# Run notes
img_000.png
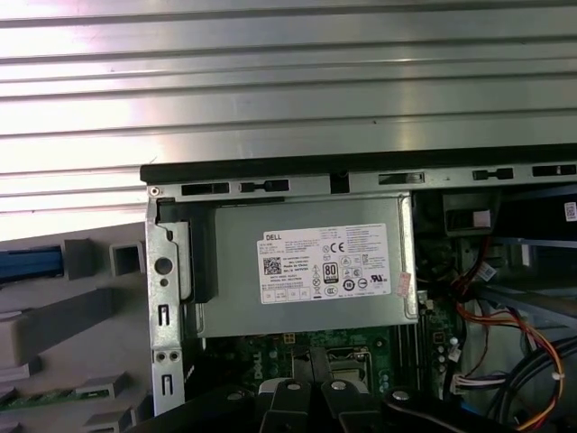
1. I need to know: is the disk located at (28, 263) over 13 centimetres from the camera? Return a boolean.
True
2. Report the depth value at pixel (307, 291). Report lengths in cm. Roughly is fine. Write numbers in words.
Twenty-one centimetres
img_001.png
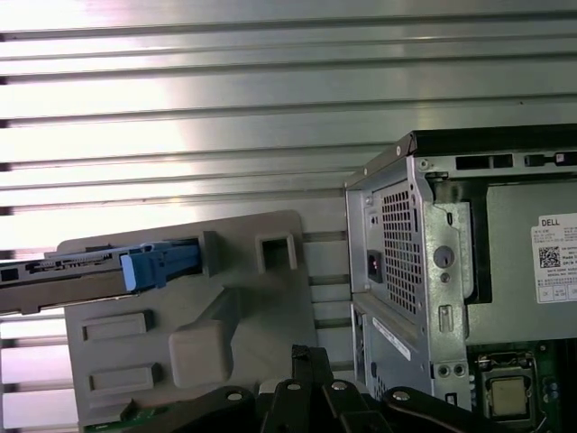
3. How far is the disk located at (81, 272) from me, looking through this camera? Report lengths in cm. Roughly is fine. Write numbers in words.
Seventeen centimetres
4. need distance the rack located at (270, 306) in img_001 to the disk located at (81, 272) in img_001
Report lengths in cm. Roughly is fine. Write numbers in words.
Eighteen centimetres
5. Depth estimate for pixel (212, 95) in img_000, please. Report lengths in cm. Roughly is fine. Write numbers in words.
Thirty-seven centimetres
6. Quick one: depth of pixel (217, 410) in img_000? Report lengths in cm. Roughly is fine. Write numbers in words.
Nine centimetres
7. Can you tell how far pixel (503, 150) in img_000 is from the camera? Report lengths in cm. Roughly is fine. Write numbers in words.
Twenty centimetres
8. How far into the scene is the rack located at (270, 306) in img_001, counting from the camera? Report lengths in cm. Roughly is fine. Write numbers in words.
Thirty-two centimetres
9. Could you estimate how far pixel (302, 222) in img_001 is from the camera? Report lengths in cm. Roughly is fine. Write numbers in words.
Thirty-three centimetres
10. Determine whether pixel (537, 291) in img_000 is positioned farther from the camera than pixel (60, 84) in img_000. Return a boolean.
False
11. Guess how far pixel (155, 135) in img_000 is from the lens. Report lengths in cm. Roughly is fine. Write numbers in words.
Thirty-seven centimetres
